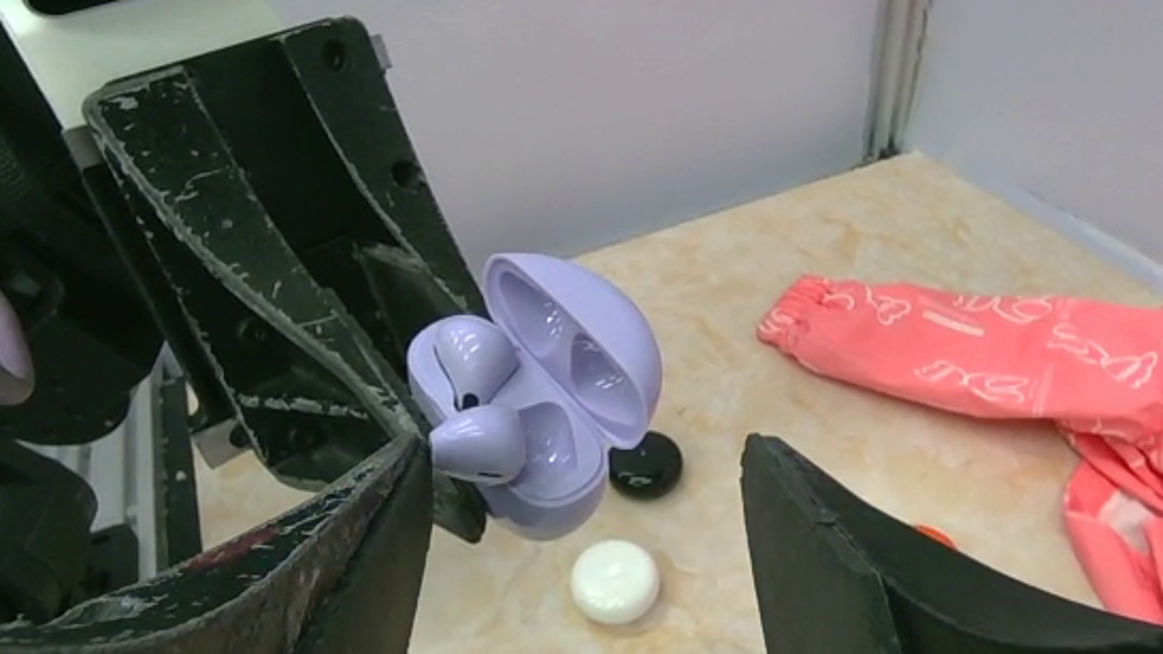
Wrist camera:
Pushing the white disc at pixel [616, 584] to the case at pixel [552, 427] moves it, in depth from the camera, closer
For the black disc at pixel [644, 463] versus the white disc at pixel [616, 584] in the camera frame, the vertical direction is up.
Considering only the image's vertical axis, the way the loose earbud at pixel [480, 444] lies from the white disc at pixel [616, 584] is up.
Vertical direction in the photo, the case at pixel [552, 427] to the white disc at pixel [616, 584]: down.
toward the white disc at pixel [616, 584], the camera-relative depth direction for the loose earbud at pixel [480, 444]: farther
Camera depth of the black disc at pixel [644, 463] relative to the loose earbud at pixel [480, 444]: farther.
